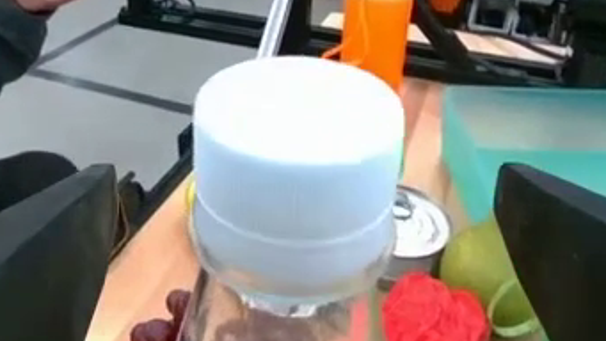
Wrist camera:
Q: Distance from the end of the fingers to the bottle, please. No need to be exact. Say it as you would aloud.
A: Thirty-one millimetres.
